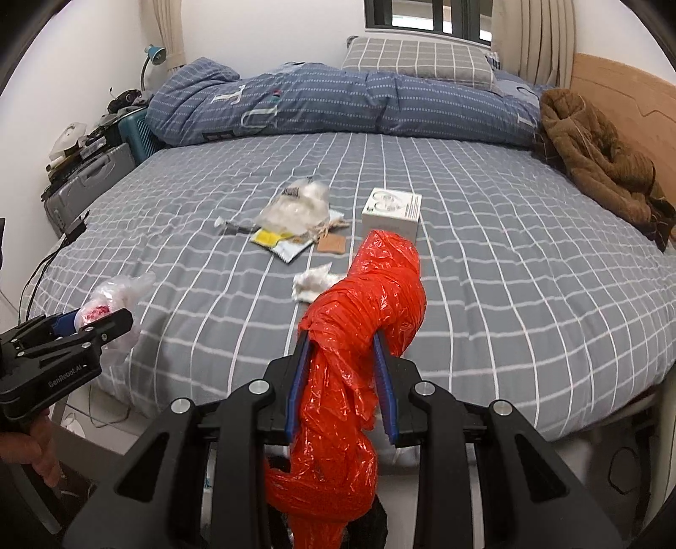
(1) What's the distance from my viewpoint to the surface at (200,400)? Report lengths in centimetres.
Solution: 19.4 cm
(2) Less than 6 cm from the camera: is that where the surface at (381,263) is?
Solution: No
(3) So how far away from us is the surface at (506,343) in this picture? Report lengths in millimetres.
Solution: 216 mm
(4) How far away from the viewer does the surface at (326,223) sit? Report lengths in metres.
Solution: 0.338 m
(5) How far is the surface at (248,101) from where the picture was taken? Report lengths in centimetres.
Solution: 72.5 cm
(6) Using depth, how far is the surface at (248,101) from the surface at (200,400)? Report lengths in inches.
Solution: 36.4 in
